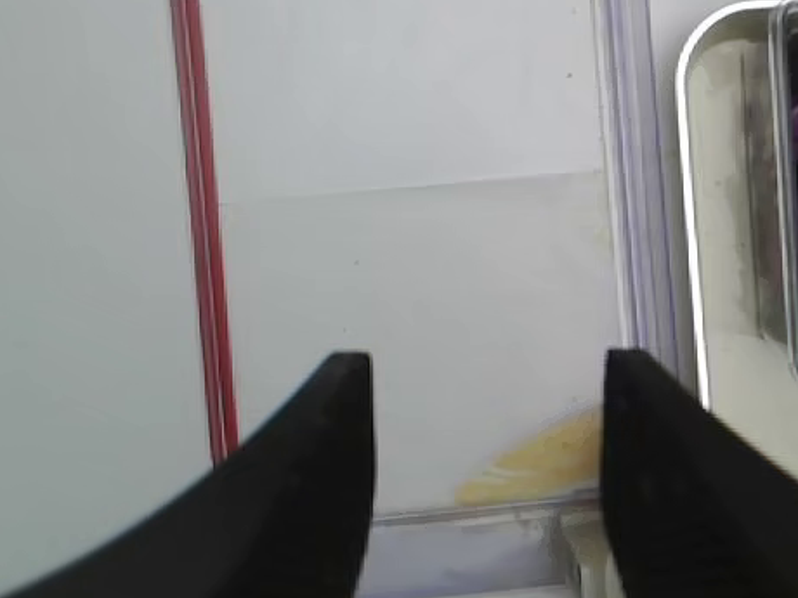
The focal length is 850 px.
- Is the gripper pointing at the red strip at <200, 214> tightly enough, meaning within 50mm? Yes or no?
- no
- Would a 300mm advance of the TCP along its approach vector fall short of the red strip at <200, 214>? Yes or no?
- no
